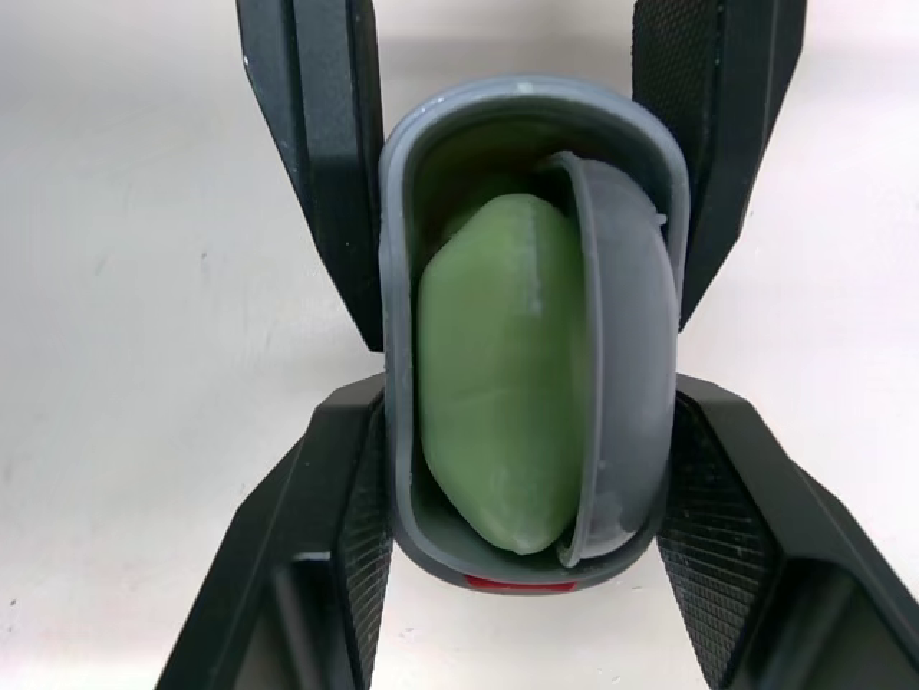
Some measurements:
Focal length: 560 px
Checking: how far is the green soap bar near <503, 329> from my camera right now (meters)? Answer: roughly 0.064 meters
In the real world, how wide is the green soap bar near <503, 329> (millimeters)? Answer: roughly 20 millimeters
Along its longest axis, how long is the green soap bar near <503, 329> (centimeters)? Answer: roughly 4.3 centimeters
